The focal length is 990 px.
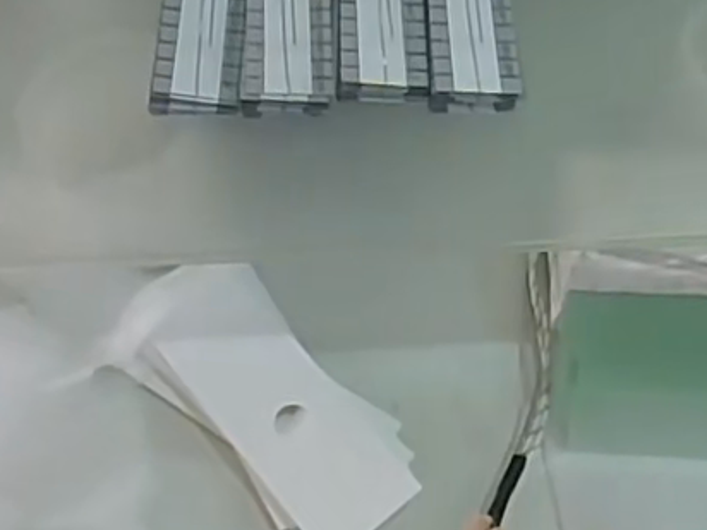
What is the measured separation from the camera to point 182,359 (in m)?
0.483

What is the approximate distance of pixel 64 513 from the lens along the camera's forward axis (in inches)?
17.24

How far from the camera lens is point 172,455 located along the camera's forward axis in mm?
467

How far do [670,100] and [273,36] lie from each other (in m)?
0.186

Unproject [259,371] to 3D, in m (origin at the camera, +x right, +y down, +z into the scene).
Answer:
(-0.044, 0.051, 0.477)

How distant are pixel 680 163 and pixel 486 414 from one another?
150mm

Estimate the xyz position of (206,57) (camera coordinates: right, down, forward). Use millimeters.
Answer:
(-67, -95, 456)

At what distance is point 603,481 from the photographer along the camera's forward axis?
1.507 ft

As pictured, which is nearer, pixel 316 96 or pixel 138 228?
pixel 316 96

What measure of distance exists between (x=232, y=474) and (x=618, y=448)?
181mm

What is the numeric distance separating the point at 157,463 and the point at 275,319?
0.088m

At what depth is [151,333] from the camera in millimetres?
489

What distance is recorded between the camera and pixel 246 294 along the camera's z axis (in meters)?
0.501

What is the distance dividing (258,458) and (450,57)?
0.203 metres

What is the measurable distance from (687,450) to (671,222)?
109mm

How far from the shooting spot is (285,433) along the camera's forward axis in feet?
1.516

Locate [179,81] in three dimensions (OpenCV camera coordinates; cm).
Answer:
(-7.8, -8.2, 44.7)

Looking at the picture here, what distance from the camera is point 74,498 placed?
17.47 inches

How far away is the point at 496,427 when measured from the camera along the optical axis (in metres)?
0.477
